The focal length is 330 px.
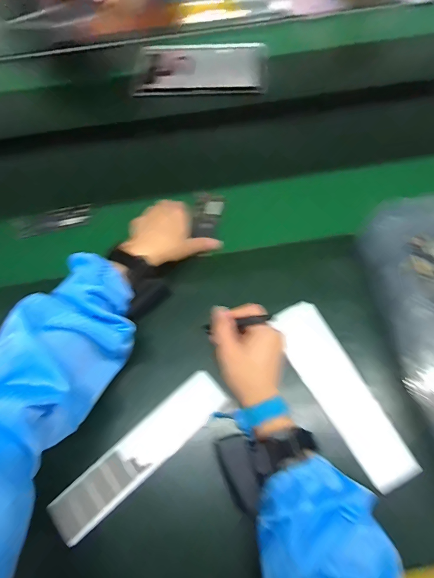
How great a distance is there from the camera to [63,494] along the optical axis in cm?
36.2

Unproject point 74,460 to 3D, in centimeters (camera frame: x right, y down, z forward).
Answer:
(-16.3, 19.6, 37.6)

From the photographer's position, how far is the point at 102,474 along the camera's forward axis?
369 millimetres

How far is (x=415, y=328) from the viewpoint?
37.6 centimetres

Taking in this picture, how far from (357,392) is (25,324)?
38.3 cm

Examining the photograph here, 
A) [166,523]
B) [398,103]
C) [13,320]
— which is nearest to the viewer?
[13,320]

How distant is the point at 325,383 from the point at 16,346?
0.35 m

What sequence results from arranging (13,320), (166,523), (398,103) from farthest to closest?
(398,103) → (166,523) → (13,320)

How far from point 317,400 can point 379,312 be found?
13.4 cm

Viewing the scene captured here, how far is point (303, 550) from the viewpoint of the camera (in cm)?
27.5

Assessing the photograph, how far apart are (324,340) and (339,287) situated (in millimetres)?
73

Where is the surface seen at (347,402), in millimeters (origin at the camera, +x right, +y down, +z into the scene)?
(162, 140, 406)

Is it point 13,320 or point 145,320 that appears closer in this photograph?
point 13,320

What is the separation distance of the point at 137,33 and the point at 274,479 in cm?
97.1

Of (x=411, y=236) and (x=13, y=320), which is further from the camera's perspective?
(x=411, y=236)

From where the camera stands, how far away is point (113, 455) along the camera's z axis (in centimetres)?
37.7

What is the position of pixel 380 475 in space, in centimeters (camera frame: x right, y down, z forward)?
(17.9, 20.4, 36.0)

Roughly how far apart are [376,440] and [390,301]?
163mm

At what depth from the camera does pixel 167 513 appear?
410 mm

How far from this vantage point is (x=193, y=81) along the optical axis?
732 mm

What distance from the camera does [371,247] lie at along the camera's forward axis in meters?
0.42

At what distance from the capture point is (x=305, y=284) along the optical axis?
1.497 ft

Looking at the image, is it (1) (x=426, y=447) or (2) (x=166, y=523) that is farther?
(2) (x=166, y=523)
